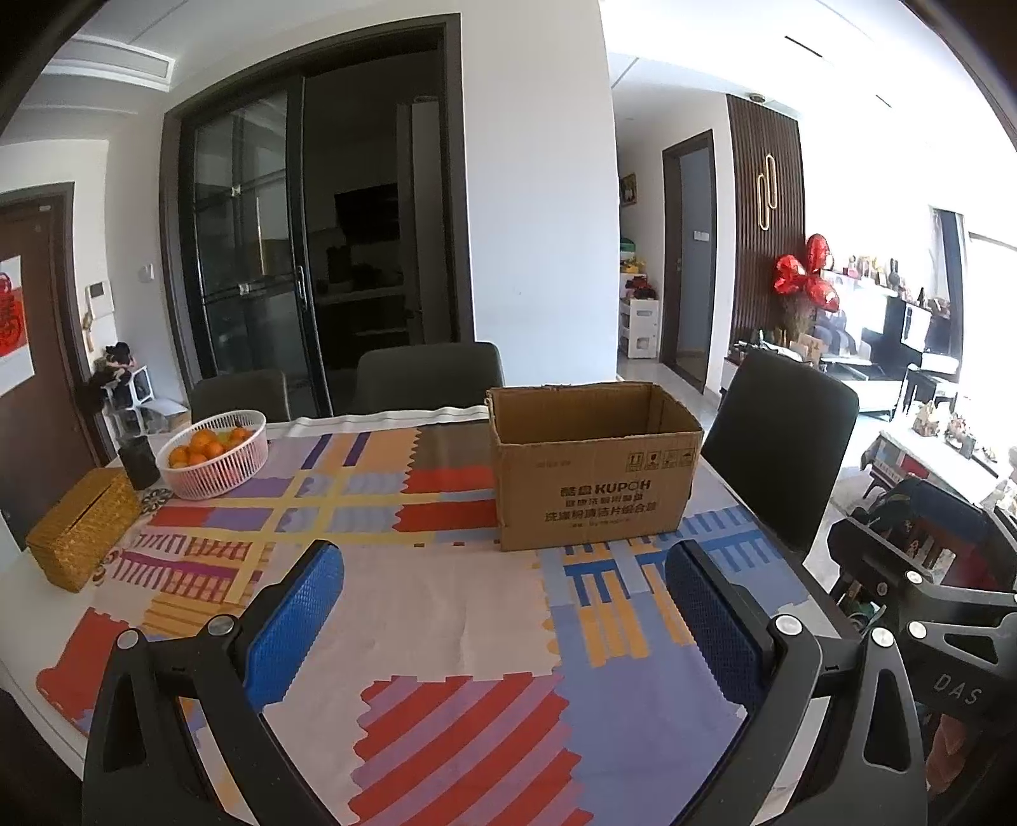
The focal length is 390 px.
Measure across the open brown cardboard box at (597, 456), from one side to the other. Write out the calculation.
True size ≈ 20.8 cm
Opposite edges: (592, 383), (603, 542)
Size in the image = √((603 − 592)² + (542 − 383)²) = 159 px
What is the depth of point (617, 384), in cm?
51.5
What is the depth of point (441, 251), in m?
1.511
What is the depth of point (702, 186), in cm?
253.9
